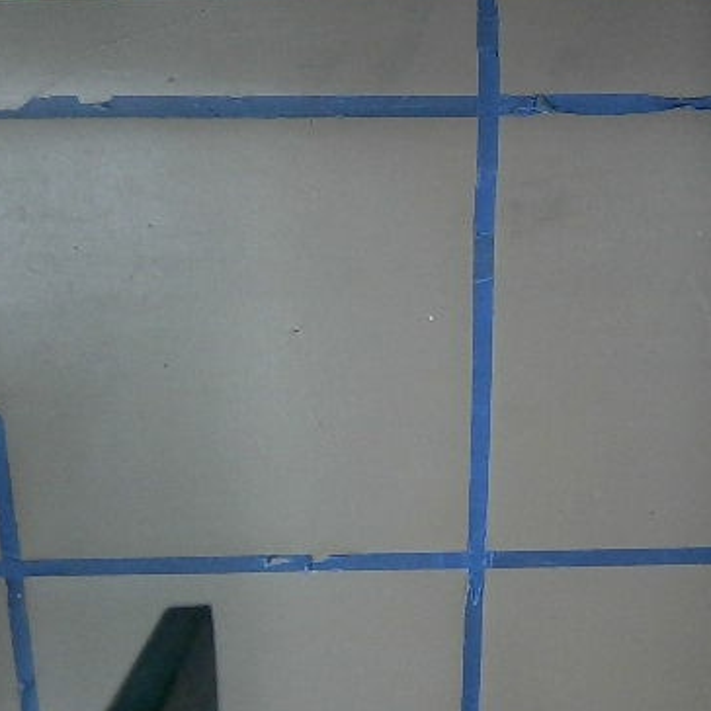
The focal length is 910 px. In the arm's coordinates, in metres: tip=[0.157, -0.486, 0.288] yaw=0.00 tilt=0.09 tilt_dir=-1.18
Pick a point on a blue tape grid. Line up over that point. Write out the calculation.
Blue tape grid: at (481, 311)
Where the gripper would land: (423, 295)
Gap right in the picture ≈ 0.029 m
Gap up in the picture ≈ -0.009 m
Picture right, in the arm's axes = (cos(yaw), sin(yaw)) = (cos(0.00), sin(0.00)) = (1.000, 0.000)
Picture up, in the arm's axes = (-sin(yaw), cos(yaw)) = (0.000, 1.000)
Move = gap right × picture right + gap up × picture up = 0.029 × (1.000, 0.000) + (-0.009) × (0.000, 1.000) = (0.029, -0.009) m
Goal = tip + move = (0.157, -0.486) + (0.029, -0.009) = (0.186, -0.495) m
Distance to move = √(0.029² + (-0.009)²) = 0.030 m
Lined up already (within 0.02 m)? 0.030 ≥ 0.02, so no
